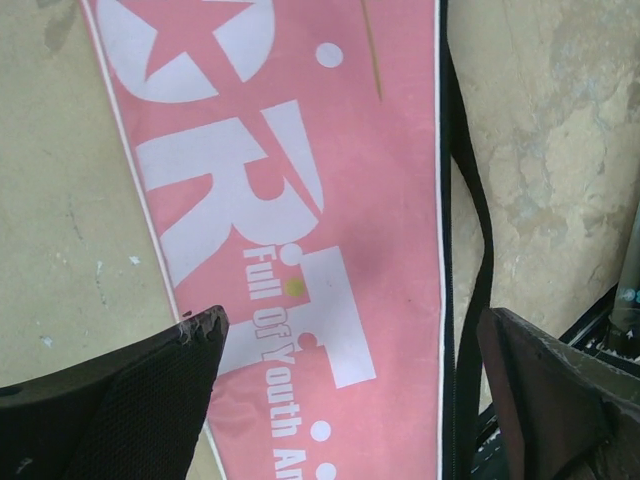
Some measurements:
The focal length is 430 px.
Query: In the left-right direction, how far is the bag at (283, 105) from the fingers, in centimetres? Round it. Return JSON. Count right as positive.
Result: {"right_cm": -5}
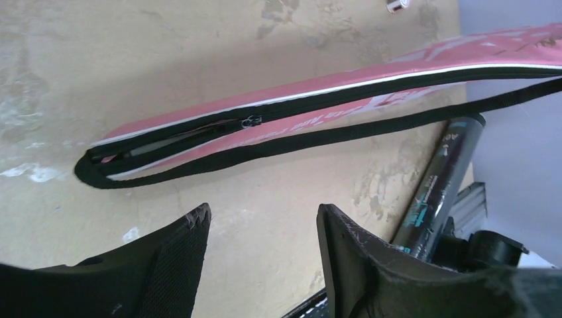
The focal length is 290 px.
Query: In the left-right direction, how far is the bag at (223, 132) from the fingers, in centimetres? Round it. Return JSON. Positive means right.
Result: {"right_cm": -4}
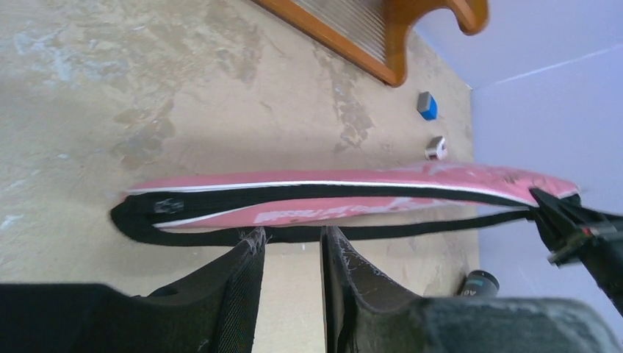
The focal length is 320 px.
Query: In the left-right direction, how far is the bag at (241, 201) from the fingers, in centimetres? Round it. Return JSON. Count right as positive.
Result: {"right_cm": -5}
